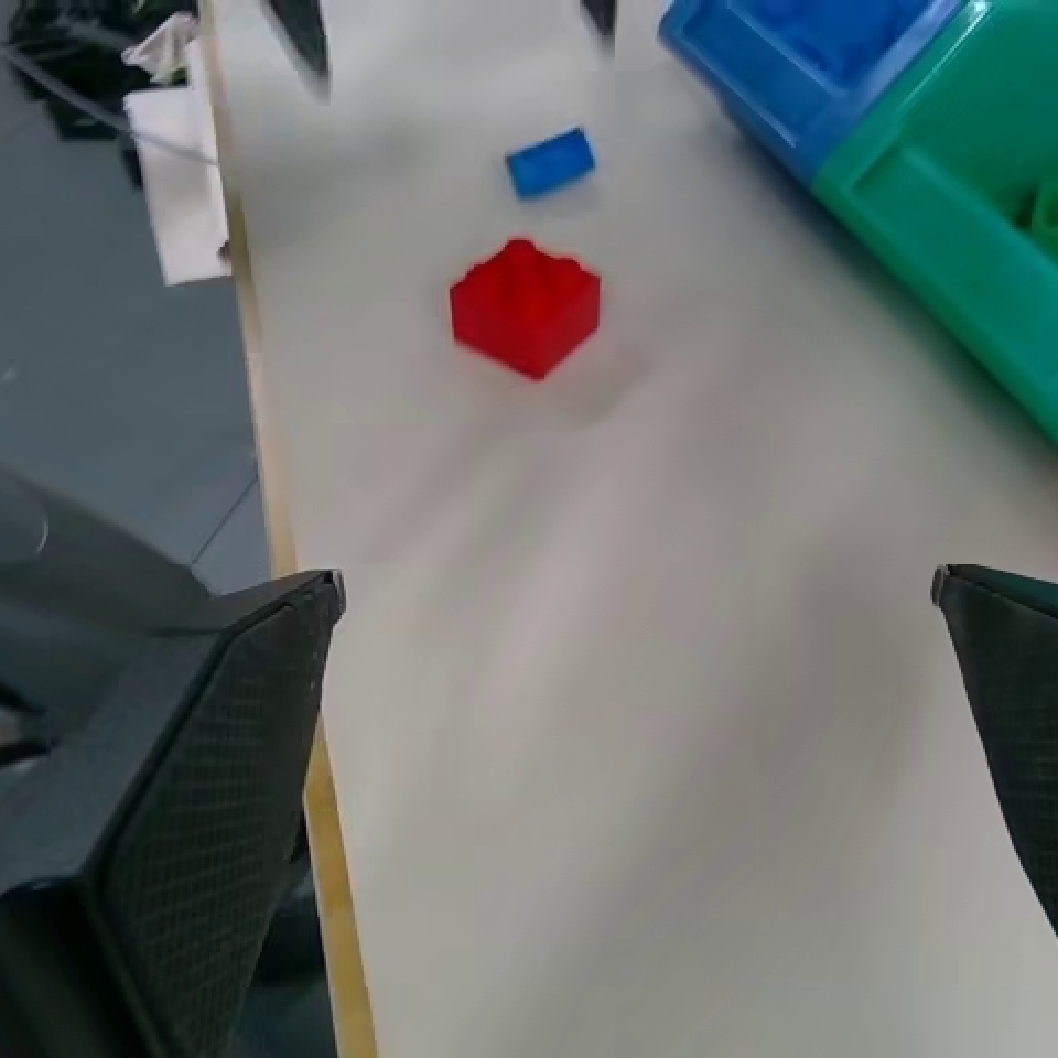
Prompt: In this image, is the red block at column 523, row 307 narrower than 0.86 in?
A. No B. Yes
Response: A.

